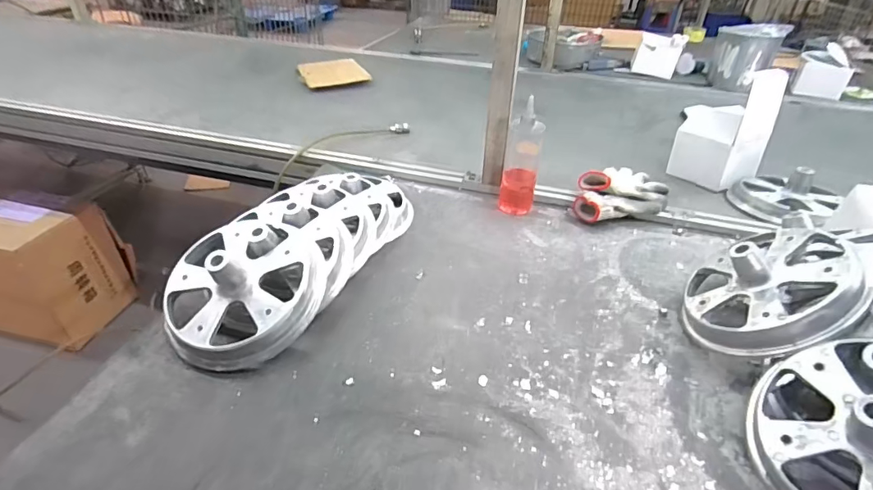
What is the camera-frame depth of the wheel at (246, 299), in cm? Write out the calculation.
Opposite edges: (163, 293), (325, 293)
Real span across the view ~ 20.2 cm
Span in pixels = 325 - 163 = 162 px
Focal length ~ 470 px
Distance = focal length * real span / span in pixels = 470 * 20.2 / 162 = 58.6 cm
